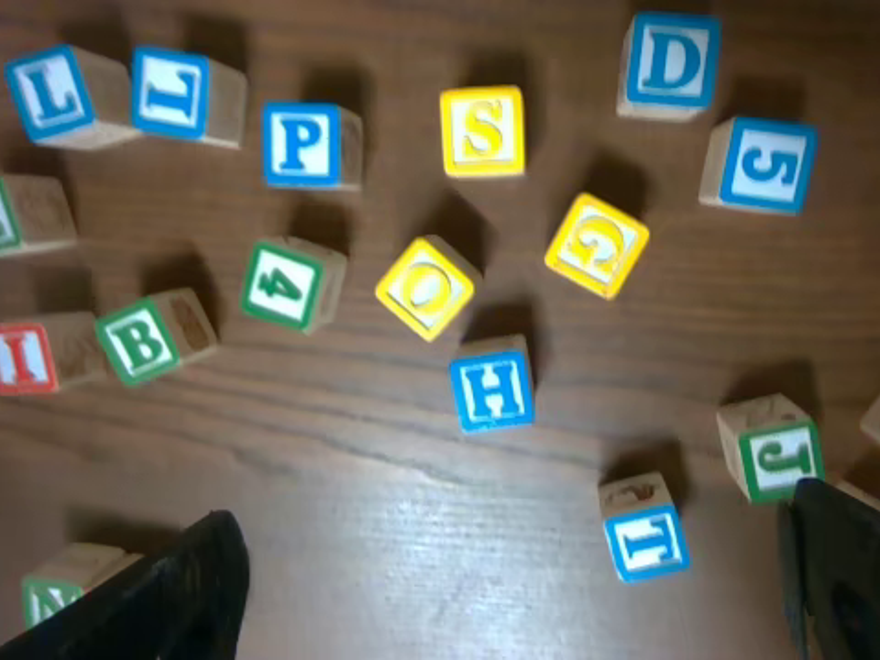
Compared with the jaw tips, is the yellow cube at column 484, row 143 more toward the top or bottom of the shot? top
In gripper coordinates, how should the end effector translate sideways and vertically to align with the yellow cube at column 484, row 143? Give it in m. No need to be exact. left 0.01 meters; up 0.04 meters
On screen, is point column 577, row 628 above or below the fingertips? below
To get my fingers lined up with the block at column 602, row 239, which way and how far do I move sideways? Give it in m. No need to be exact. right 0.04 meters
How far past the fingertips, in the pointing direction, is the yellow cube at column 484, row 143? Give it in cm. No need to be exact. approximately 16 centimeters
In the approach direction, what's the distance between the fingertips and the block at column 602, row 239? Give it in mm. approximately 144 millimeters
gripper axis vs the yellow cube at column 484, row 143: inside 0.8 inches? no
